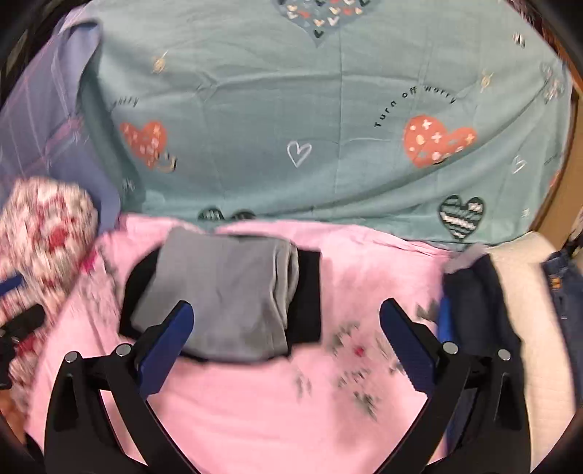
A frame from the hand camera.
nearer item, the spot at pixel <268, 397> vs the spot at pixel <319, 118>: the spot at pixel <268, 397>
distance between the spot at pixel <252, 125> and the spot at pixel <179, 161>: 0.197m
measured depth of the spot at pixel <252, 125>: 0.370m
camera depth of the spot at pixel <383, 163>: 0.379m
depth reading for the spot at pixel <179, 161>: 0.441m
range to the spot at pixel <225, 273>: 0.264m
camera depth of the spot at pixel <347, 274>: 0.398m
